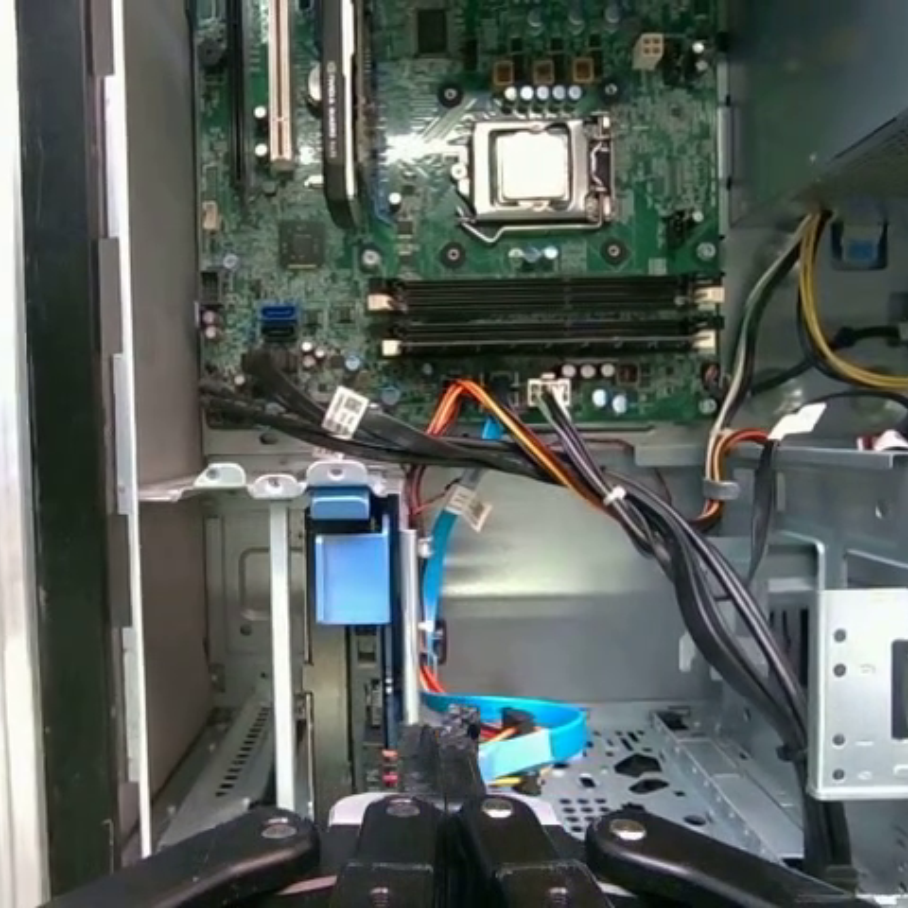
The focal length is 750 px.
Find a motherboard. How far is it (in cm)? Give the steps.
Position in the image: (454, 188)
Edges: (201, 211), (717, 211)
Apparent size = 717 − 201 = 516 px
Real size ≈ 24.1 cm
Depth = focal length × real size / apparent size = 750 × 24.1 / 516 = 35.0 cm
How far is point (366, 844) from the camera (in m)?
0.10
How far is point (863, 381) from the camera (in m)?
0.31
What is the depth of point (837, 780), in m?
0.21
